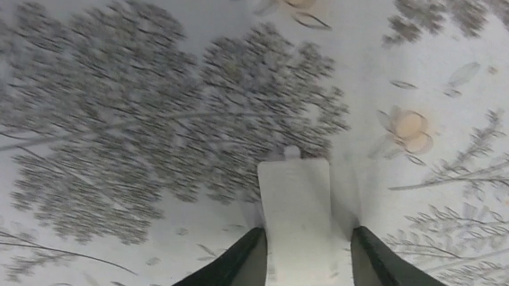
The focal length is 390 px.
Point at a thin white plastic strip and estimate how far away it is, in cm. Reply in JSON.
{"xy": [295, 187], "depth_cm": 13.7}
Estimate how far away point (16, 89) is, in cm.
11.3
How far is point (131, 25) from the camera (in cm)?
10.4
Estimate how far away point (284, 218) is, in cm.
14.6
